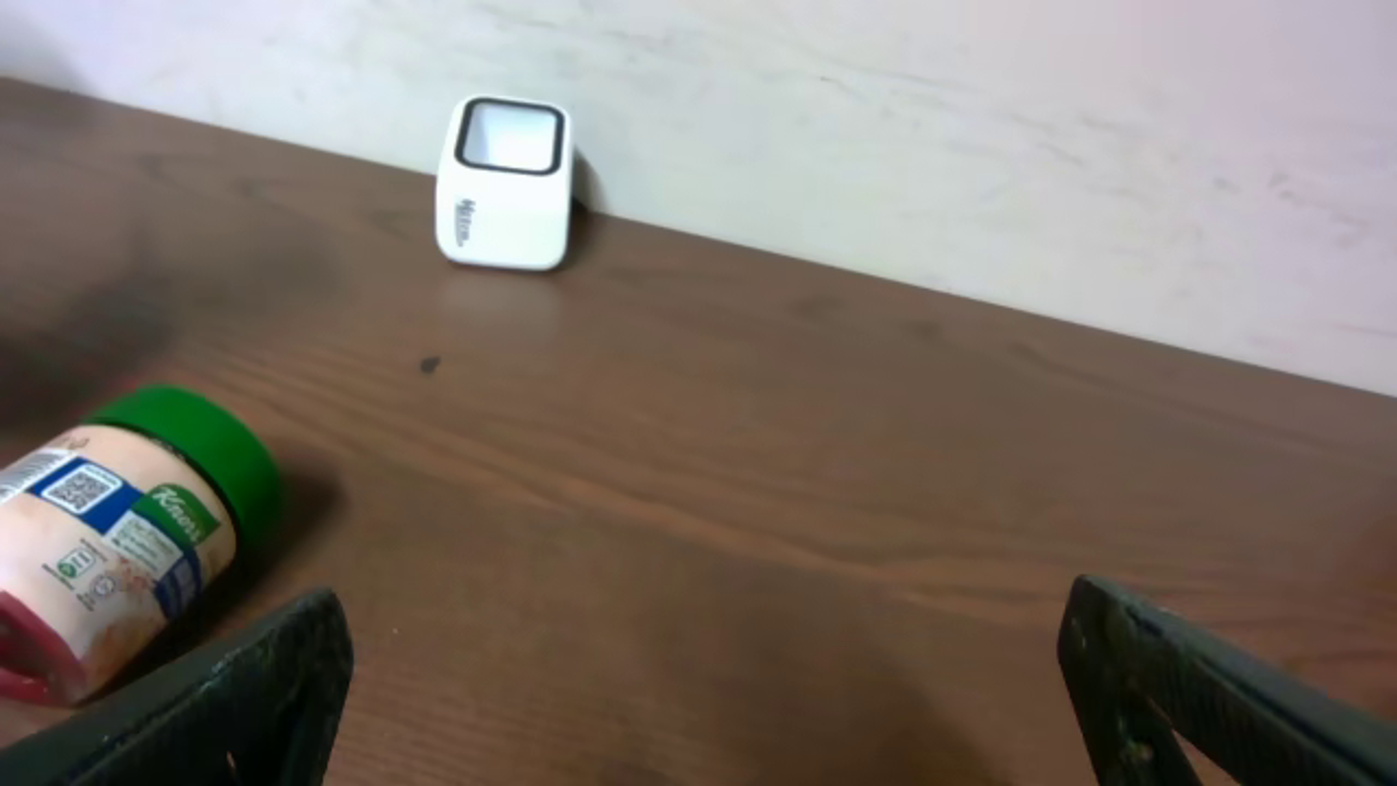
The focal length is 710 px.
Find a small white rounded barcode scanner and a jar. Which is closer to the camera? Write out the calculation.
Small white rounded barcode scanner: at (507, 153), depth ~ 49.2 cm
Jar: at (138, 501), depth ~ 21.0 cm
Comparison: 21.0 < 49.2
Closer: jar
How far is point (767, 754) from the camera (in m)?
0.239
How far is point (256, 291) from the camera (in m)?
0.423
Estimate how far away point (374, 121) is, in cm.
60.1
